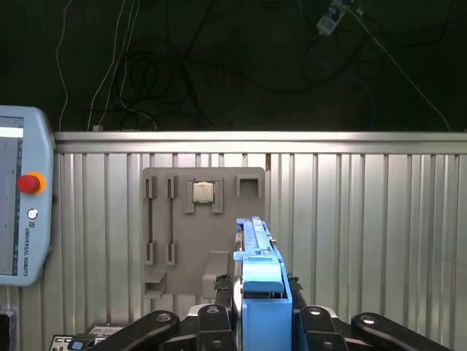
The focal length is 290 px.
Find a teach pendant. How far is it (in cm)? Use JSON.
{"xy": [22, 204], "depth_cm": 46.6}
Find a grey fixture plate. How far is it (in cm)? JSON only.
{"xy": [204, 226], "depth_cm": 48.8}
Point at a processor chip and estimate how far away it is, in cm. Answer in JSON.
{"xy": [204, 192], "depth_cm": 47.4}
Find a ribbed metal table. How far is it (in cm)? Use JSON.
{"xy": [365, 219], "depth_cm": 48.9}
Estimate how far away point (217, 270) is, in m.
0.380
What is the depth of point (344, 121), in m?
1.300
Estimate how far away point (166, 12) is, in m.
1.303
